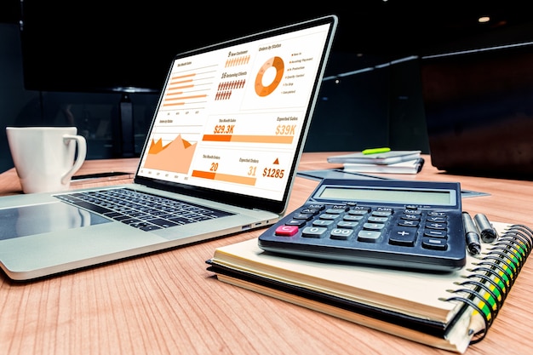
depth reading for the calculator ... 17.2 inches
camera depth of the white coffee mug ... 29.2 inches
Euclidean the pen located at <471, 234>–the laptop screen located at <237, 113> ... 13.3 inches
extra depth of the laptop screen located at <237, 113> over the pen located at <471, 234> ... 9.2 inches
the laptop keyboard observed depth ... 23.7 inches
